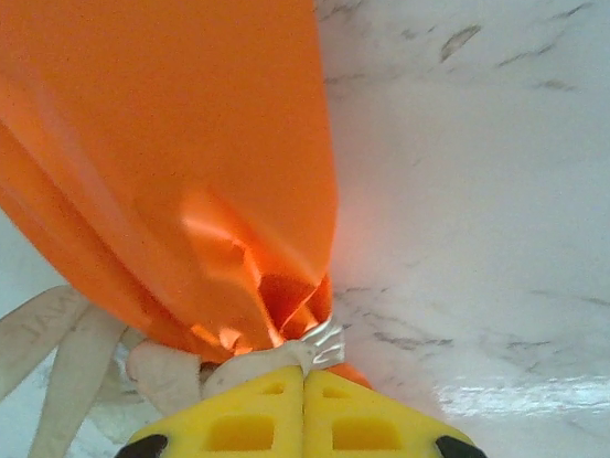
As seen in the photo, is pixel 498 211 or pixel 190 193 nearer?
pixel 190 193

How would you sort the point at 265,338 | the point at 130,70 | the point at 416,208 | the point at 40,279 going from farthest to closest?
the point at 40,279 > the point at 416,208 > the point at 265,338 > the point at 130,70

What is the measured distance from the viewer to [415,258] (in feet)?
0.534

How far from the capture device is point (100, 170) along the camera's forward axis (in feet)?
0.373

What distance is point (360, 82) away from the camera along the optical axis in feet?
0.522

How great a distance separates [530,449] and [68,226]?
0.180 m

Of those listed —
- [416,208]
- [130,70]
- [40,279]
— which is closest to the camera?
[130,70]

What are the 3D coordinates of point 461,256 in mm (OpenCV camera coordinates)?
(56, 10, 156)

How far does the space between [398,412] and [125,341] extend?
12.7cm

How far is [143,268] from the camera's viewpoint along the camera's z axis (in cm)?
12.8

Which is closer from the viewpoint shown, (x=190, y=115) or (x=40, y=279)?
(x=190, y=115)

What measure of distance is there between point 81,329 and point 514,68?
0.594ft

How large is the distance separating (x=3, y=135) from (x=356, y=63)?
4.63 inches

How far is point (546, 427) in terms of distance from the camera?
15.4 centimetres

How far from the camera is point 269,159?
127 mm

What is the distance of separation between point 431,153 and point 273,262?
0.069 metres

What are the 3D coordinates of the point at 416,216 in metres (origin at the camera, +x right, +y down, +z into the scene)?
(0.041, -0.004, 0.160)

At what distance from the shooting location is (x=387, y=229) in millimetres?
165

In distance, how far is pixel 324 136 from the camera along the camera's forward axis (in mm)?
142

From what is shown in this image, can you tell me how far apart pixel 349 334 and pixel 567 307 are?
80 millimetres

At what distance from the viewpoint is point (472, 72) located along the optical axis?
0.143 meters

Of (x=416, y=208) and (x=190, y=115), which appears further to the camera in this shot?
(x=416, y=208)

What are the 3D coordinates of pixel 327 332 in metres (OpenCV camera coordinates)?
(0.008, 0.037, 0.153)
